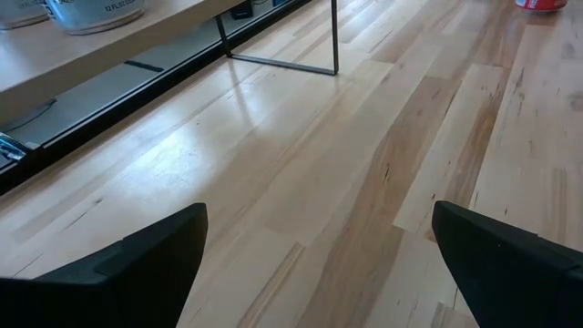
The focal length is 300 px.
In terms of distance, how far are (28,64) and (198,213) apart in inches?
5.50

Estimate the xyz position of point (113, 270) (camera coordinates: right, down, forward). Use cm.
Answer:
(-3.8, 2.2, 6.1)

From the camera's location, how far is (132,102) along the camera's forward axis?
1.315 ft

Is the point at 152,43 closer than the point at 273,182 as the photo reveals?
Yes

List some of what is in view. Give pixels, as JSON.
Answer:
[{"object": "can bases", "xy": [92, 12]}]

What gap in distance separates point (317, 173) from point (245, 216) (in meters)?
0.076

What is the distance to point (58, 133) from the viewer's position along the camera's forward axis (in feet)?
1.145

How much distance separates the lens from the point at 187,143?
0.334 m

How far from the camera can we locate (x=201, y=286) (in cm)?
20.8

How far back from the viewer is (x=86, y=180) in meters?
0.310

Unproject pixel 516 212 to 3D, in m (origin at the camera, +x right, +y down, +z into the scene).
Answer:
(0.164, 0.034, 0.215)

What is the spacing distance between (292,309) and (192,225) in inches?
4.89

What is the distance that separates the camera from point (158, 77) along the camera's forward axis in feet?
1.422

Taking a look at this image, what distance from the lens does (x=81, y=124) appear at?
0.361m

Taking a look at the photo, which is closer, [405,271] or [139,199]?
[405,271]

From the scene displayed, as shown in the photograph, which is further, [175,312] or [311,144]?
[311,144]

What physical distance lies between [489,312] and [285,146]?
243mm

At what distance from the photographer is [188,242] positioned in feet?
0.296
